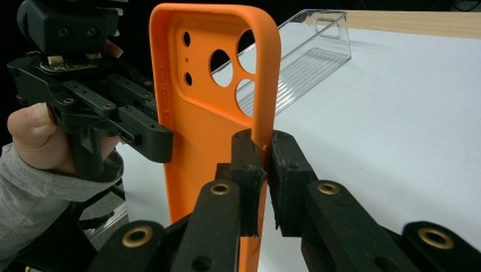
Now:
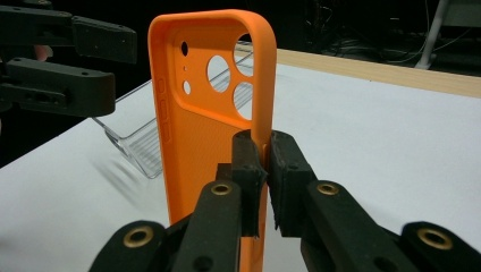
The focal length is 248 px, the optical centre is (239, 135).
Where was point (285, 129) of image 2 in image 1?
[365, 107]
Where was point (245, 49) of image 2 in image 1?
[329, 17]
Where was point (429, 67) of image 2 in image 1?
out of view
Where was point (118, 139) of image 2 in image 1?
hidden
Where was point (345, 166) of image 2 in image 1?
[433, 152]
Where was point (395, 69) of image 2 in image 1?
out of view
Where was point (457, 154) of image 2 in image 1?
out of view
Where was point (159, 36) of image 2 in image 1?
moved
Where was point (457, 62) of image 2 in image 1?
out of view
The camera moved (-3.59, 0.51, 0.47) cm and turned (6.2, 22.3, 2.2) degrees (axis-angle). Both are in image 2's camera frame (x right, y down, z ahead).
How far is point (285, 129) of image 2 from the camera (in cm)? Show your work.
In image 1: (365, 107)
Lens distortion: small
With the camera's turn undone = (365, 107) rotated by (-6.2, -22.3, -2.2) degrees = (258, 133)
Shift in x = 258 − 285 = -27 px
Pixels from centre = 258 − 239 = 19 px
Depth = (focal length × move right − pixels from centre × move ahead) ÷ shift = (248 × (-3.59) − 19 × 0.47) ÷ (-27) = (-890.32 − 8.93) ÷ (-27) = -899.25 ÷ (-27) = 33.3 cm
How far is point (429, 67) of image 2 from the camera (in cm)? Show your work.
In image 1: out of view, so can't triangulate
Estimated depth ≈ 143.2 cm
